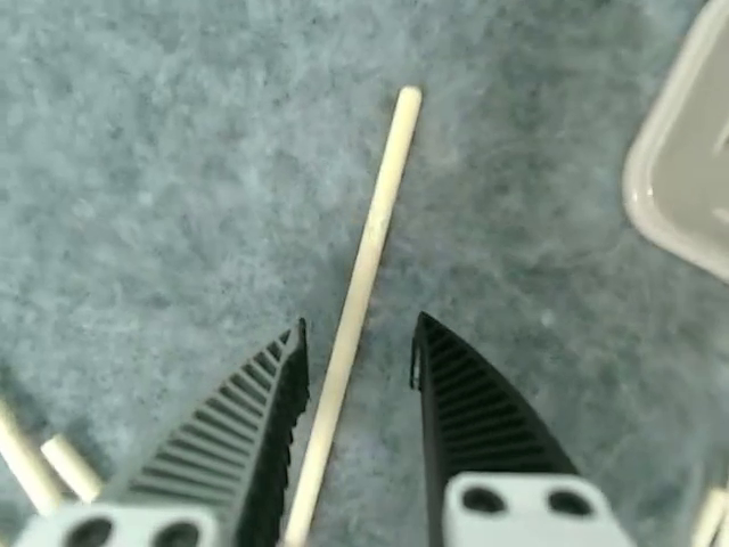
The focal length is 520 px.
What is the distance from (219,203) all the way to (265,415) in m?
0.06

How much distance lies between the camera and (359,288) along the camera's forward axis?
138 millimetres

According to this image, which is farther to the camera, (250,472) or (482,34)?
(482,34)

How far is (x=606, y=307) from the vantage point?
14.2cm

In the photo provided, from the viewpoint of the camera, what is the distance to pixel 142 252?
13.8cm

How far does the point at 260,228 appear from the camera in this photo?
0.14 m

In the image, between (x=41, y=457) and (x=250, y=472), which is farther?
(x=41, y=457)

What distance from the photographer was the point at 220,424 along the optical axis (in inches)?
3.74

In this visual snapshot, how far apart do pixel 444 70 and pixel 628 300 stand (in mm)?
80

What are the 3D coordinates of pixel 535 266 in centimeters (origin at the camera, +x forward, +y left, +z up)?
(14.1, -4.9, 0.2)

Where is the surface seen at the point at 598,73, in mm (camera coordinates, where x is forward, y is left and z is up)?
(138, -65, 53)

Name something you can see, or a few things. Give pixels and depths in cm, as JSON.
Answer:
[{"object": "grey felt mat", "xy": [149, 171], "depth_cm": 13.7}, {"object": "pale wooden chopstick", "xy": [376, 218], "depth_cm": 13.7}]

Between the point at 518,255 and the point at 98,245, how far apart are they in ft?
0.37

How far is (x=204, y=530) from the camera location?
0.226ft

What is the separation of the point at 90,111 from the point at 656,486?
0.613 feet

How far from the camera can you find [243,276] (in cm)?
13.9

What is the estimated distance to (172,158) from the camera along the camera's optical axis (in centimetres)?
13.7
